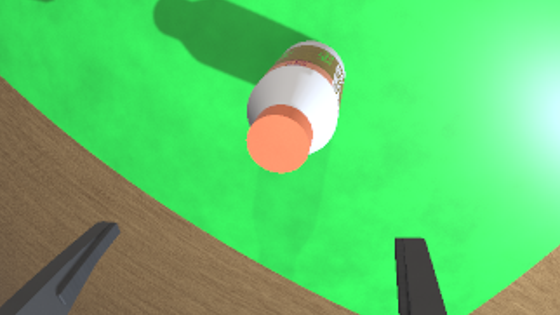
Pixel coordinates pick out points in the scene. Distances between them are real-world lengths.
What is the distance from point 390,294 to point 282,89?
11.16 inches

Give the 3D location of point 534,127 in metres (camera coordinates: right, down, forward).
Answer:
(0.203, -0.024, 0.248)

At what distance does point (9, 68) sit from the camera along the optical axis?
1.080 ft

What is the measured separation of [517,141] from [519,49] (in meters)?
0.079

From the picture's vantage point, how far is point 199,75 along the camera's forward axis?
11.36 inches

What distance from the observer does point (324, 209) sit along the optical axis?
12.87 inches

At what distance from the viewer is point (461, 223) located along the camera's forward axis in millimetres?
306

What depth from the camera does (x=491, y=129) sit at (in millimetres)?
258

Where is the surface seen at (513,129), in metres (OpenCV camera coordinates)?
(0.185, -0.022, 0.253)

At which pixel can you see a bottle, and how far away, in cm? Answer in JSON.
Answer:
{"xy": [294, 107], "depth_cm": 17.7}

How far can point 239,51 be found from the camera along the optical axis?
0.272 m

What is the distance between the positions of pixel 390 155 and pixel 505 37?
13.0cm

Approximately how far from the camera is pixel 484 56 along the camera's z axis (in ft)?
0.763

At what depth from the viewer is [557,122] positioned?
0.788ft
